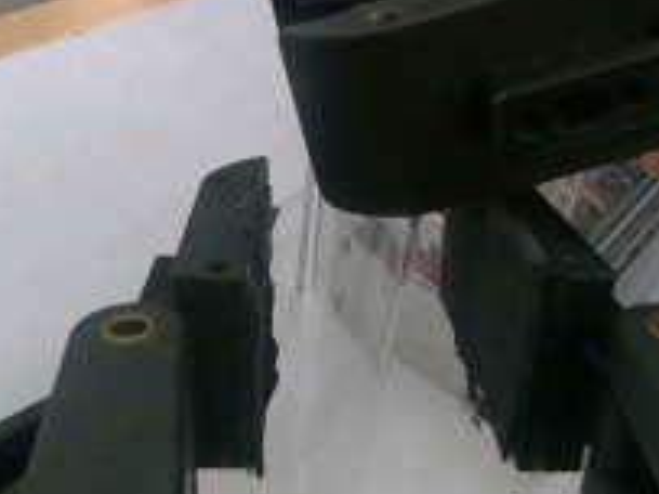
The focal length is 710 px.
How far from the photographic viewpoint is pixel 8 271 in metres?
0.298

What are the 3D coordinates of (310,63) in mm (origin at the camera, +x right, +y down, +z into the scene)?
(-2, -17, 63)

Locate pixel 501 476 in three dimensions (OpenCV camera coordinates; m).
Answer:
(0.058, 0.078, 0.249)

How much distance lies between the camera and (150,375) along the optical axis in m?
0.067

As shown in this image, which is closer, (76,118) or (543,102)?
(543,102)

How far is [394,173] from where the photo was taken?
0.223 ft

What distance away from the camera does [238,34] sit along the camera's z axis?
500 millimetres

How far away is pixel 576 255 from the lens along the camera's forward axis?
77 mm

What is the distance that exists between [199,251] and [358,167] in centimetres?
2.6

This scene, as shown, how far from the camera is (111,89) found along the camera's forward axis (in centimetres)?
42.2

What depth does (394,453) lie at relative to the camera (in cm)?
25.2

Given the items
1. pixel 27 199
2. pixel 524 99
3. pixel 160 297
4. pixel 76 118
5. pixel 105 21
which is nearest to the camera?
pixel 524 99

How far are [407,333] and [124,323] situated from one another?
206mm

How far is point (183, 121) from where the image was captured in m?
0.402

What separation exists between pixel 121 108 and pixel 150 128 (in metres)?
0.027

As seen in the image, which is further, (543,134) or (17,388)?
(17,388)

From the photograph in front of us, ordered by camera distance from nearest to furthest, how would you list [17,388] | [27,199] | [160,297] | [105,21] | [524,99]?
[524,99] < [160,297] < [17,388] < [27,199] < [105,21]

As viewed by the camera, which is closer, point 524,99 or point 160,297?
point 524,99

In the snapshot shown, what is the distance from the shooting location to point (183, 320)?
0.077 m

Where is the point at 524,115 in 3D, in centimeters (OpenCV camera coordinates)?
(1.8, -1.2, 6.5)

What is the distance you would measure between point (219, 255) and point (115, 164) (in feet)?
0.989

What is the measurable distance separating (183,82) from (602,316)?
397 millimetres
